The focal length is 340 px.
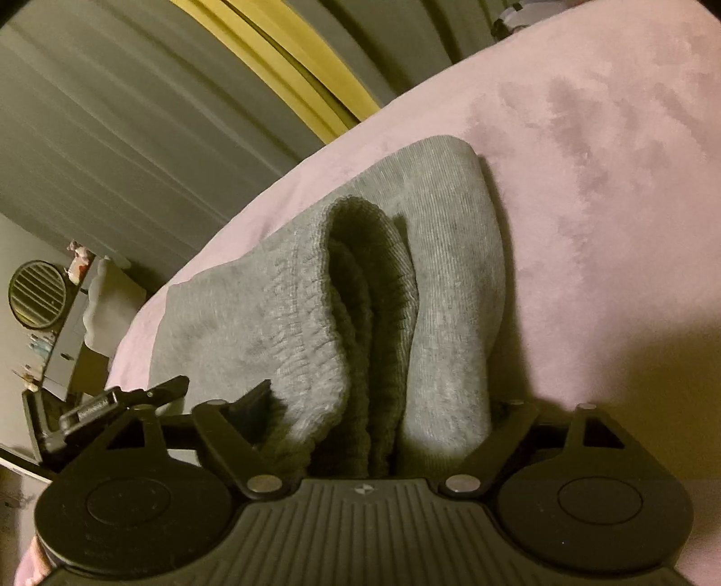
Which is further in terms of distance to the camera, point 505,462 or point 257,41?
point 257,41

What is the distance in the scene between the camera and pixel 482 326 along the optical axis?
0.13 metres

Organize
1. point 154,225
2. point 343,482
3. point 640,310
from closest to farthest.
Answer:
point 343,482 → point 640,310 → point 154,225

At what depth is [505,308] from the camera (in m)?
0.15

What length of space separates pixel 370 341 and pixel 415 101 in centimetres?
30.0

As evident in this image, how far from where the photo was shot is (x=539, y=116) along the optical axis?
0.596ft

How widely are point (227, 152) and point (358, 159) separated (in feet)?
3.25

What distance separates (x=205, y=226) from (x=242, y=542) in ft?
5.01

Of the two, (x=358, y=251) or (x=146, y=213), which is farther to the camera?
(x=146, y=213)

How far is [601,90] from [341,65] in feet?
3.11

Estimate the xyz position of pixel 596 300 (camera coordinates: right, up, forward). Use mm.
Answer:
(99, 3, 120)

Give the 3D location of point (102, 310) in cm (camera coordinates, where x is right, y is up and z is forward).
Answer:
(-121.4, -1.2, 121.6)

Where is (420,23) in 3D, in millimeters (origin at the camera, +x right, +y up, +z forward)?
(167, 852, 733)

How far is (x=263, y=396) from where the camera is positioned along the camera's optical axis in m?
0.12

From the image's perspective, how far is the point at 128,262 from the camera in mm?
1511

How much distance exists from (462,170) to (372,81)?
3.090 feet

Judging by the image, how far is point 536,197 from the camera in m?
0.16

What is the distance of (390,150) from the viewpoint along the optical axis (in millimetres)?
286

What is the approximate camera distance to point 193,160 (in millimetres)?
1078

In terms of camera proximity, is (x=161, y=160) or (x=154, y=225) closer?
(x=161, y=160)

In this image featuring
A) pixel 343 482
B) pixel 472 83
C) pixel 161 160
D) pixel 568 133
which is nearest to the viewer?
pixel 343 482

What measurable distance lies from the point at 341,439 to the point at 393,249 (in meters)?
0.08

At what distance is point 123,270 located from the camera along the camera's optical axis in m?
1.56
